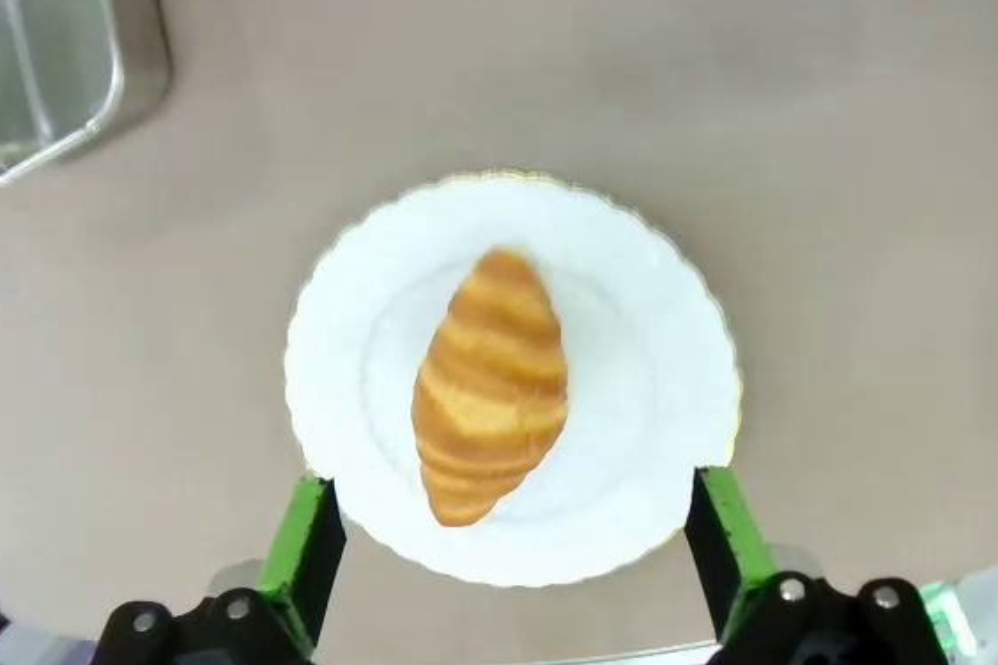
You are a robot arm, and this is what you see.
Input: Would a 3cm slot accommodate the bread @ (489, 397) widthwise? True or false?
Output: false
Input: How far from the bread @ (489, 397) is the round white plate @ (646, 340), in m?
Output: about 0.077m
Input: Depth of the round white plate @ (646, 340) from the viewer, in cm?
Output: about 28.2cm
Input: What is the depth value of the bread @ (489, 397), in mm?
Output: about 262mm
